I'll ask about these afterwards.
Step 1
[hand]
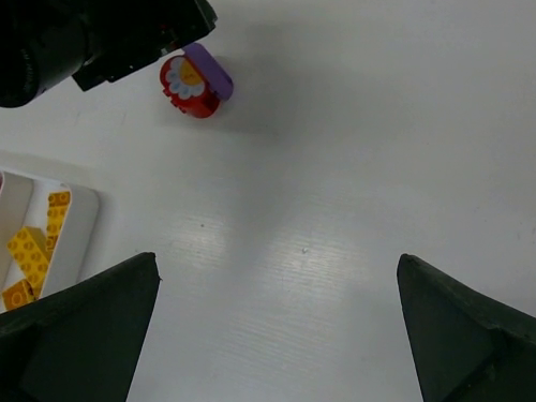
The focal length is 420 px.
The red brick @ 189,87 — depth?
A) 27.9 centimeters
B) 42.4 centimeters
B
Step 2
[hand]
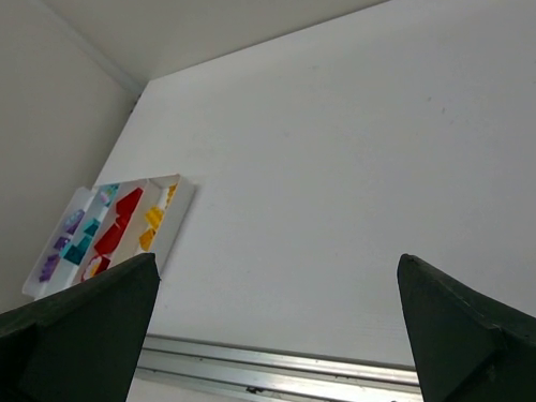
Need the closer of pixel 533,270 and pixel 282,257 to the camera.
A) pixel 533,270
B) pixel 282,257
A
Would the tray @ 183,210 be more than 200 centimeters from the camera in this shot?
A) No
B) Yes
A
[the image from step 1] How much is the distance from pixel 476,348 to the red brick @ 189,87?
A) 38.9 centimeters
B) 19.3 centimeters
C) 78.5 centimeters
A
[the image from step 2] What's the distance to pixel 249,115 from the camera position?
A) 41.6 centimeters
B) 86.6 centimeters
B
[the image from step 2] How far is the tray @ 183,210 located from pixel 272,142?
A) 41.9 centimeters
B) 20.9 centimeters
B
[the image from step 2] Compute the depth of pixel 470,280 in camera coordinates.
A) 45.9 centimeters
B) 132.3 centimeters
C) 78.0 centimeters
A
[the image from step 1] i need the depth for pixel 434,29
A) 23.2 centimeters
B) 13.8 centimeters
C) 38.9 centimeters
C
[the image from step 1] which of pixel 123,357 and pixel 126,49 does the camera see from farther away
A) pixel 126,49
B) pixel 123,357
A
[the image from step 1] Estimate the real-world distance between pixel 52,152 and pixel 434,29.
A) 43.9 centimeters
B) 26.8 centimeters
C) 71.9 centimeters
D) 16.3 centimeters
A
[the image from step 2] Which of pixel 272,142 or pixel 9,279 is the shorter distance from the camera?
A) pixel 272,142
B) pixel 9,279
A
